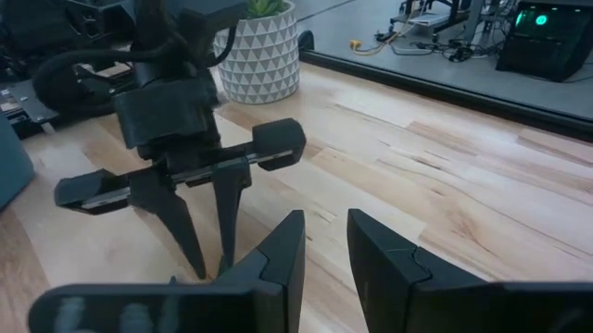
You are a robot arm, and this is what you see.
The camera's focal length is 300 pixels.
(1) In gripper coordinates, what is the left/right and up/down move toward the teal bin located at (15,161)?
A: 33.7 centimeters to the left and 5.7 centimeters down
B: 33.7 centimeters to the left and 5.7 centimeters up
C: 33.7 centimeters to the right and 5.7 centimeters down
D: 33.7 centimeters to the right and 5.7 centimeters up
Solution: A
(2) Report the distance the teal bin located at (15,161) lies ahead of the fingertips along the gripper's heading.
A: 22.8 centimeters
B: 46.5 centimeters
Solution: A
